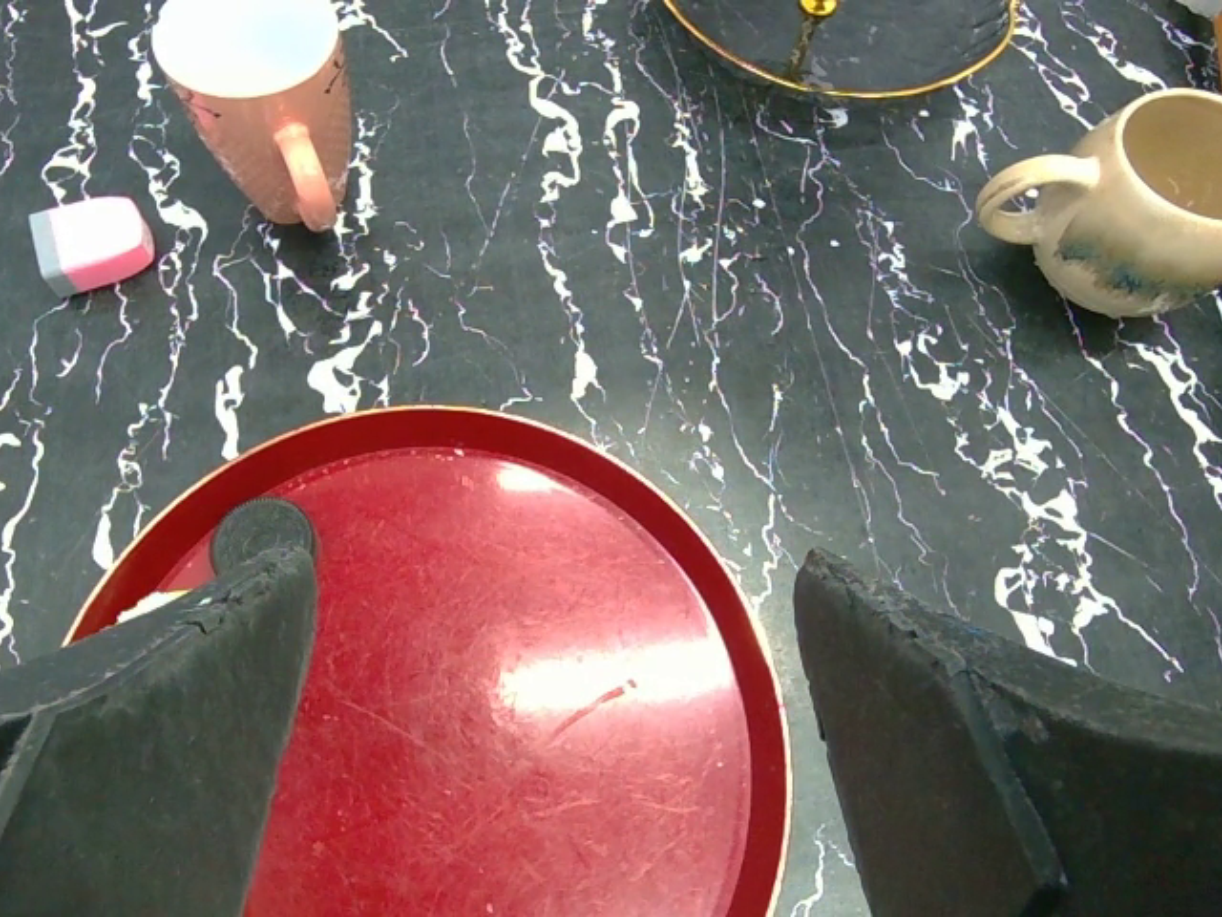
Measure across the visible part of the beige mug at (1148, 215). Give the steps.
Physical size ≈ 9.8 cm
Opposite edges: (1101, 125), (1192, 299)
Size in pixels = sqrt((1192 - 1101)^2 + (299 - 125)^2) = 196 px
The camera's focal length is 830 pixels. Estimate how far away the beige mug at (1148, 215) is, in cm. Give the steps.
Depth = focal length * physical size / size in pixels = 830 * 9.8 / 196 = 41.5 cm
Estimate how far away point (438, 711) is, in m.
0.353
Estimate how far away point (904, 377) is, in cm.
43.5
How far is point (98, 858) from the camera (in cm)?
7.9
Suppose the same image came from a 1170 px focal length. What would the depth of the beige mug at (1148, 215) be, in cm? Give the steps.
Depth = focal length * physical size / size in pixels = 1170 * 9.8 / 196 = 58.5 cm
